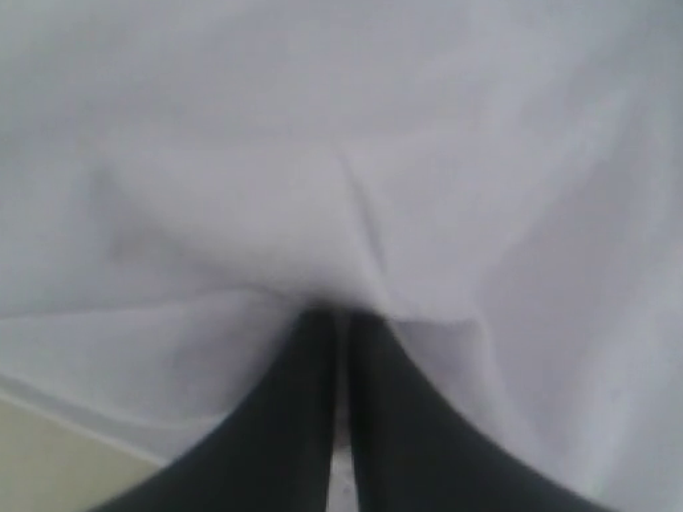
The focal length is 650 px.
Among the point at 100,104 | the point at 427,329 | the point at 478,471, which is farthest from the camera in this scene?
the point at 427,329

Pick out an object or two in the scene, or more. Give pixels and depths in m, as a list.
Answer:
- shirt [326,145]: 0.134 m

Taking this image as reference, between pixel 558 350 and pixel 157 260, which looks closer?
pixel 157 260

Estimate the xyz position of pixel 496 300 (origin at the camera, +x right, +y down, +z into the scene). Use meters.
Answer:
(0.038, 0.011, 0.161)

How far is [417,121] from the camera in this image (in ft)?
0.462

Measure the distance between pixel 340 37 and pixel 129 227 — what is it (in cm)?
5.6

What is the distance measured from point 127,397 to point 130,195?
41mm

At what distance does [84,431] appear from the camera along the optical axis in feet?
0.436

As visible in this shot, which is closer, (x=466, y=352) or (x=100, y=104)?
(x=100, y=104)

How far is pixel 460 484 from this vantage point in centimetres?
7.1

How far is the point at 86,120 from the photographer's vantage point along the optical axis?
4.67 inches

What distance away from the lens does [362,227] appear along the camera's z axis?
0.141 m

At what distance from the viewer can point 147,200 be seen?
0.410 ft

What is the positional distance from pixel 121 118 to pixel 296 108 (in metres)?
0.033

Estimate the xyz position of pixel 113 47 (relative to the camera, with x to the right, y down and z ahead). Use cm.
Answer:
(-4.1, -3.8, 11.7)

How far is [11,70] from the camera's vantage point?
112 mm

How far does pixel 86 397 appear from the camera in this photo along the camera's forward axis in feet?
0.431

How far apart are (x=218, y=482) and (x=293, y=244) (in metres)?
0.069
